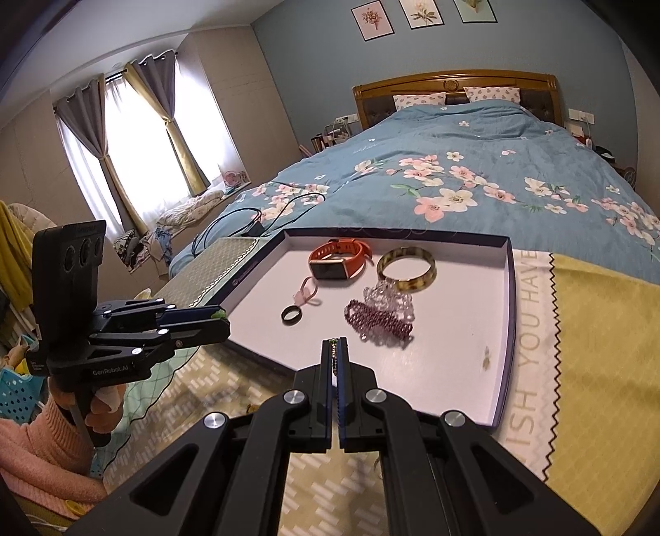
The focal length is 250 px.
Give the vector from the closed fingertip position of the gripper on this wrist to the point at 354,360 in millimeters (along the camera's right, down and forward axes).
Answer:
(17, 24, 70)

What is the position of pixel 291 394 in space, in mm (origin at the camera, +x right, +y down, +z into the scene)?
(-13, 37, 80)

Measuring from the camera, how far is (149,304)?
0.190 meters

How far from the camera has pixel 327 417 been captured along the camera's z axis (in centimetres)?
7.4

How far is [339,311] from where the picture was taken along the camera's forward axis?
246 mm

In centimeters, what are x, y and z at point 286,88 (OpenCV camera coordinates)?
(-50.9, -223.2, 218.6)

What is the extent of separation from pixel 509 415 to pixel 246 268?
0.322 metres

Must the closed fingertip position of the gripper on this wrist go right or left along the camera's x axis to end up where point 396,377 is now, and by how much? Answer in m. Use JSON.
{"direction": "right", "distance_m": 0.047}

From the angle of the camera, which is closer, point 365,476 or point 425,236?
point 365,476

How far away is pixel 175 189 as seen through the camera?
6.804 ft

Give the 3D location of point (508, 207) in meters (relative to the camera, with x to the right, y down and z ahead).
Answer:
(0.372, -0.165, 0.419)

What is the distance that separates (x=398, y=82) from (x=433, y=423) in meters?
2.392

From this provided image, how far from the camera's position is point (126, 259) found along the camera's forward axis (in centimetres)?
153.6

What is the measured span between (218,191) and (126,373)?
95.05 inches

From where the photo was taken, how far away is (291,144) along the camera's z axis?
260.9 cm

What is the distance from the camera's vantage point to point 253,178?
2.347 m

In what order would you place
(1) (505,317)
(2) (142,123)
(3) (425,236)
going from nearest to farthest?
(1) (505,317)
(3) (425,236)
(2) (142,123)

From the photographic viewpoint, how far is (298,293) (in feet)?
0.888

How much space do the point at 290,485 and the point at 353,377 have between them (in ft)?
0.369

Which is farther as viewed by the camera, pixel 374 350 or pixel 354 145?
pixel 354 145

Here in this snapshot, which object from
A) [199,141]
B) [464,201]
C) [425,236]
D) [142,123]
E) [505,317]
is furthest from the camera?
[199,141]

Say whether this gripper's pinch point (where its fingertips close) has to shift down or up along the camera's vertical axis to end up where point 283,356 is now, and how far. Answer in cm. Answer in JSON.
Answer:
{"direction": "down", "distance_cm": 2.8}

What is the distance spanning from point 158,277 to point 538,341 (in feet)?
7.518

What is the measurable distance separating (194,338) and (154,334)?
0.030 meters

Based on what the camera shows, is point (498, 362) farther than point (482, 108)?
No

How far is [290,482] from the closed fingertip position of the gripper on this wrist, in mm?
102

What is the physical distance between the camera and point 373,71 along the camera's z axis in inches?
65.21
